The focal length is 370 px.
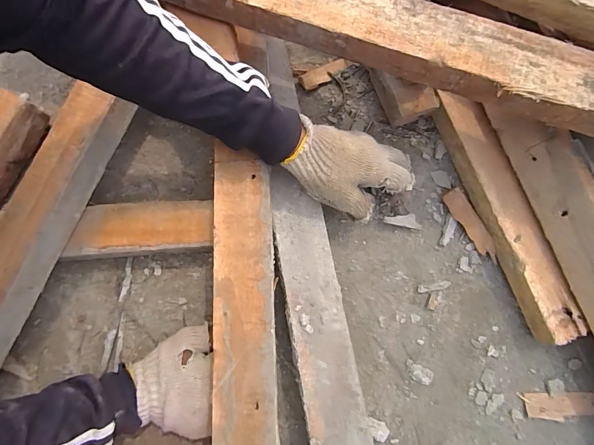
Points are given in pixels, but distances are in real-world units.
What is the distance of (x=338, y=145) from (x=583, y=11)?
23.4cm

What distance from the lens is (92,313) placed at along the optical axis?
1.479 feet

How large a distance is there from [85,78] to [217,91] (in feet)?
0.33

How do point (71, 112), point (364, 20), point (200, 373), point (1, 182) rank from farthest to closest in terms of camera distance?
1. point (1, 182)
2. point (71, 112)
3. point (200, 373)
4. point (364, 20)

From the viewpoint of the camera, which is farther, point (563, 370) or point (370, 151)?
point (563, 370)

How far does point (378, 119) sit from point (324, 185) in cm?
19.1

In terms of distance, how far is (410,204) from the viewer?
1.580ft

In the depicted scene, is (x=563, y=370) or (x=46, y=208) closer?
(x=46, y=208)

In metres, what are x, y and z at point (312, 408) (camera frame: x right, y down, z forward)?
(0.016, 0.184, 0.368)

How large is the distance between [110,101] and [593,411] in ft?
2.16

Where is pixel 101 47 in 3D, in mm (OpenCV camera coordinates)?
(-139, -124, 261)

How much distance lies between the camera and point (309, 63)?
51.9 cm

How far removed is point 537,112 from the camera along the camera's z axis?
338 millimetres

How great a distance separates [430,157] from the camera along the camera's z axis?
1.616 ft

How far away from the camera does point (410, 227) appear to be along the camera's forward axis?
462 millimetres

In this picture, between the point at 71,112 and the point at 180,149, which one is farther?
the point at 180,149

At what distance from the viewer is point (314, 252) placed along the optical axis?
1.333 ft

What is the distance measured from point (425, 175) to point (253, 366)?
0.32m

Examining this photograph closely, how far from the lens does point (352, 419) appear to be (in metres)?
0.37

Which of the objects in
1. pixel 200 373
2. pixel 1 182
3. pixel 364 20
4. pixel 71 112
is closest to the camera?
pixel 364 20

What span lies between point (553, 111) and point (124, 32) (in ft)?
1.19

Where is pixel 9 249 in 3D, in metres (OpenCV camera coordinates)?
(-0.300, 0.028, 0.390)

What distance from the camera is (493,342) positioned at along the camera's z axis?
448 mm
